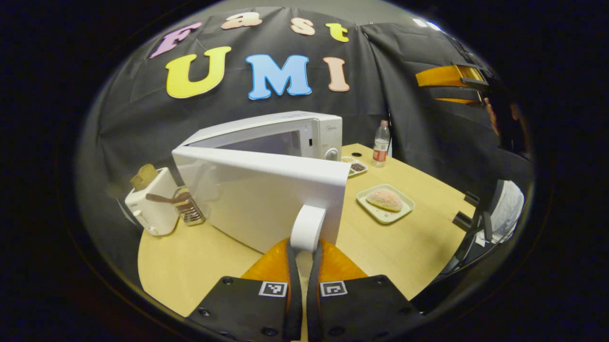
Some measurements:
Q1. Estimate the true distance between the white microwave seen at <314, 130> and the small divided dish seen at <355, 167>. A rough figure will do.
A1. Roughly 0.31 m in a straight line.

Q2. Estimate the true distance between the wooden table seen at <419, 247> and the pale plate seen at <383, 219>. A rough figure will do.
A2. Roughly 0.14 m in a straight line.

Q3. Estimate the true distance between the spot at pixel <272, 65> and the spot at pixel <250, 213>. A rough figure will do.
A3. Roughly 0.80 m in a straight line.

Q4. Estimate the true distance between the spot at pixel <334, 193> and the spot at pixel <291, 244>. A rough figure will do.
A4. Roughly 0.06 m in a straight line.

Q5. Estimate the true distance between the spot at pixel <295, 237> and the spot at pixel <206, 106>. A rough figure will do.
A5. Roughly 0.73 m in a straight line.

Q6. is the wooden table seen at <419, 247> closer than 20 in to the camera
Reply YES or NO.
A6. YES

